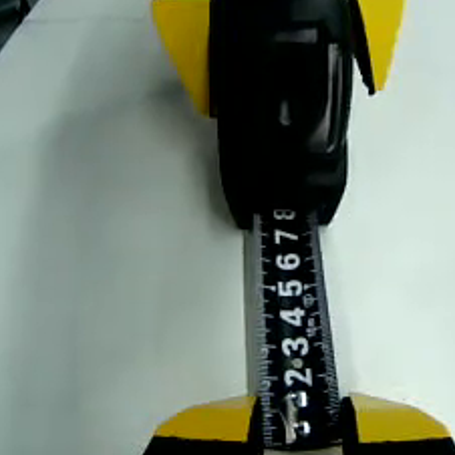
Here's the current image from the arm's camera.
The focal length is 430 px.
Tell me how wide the tape measure is.
1) 24mm
2) 8mm
3) 42mm
4) 14mm

1)

Work out how far the tape measure is from the camera's viewpoint.
1) 119mm
2) 74mm

1)

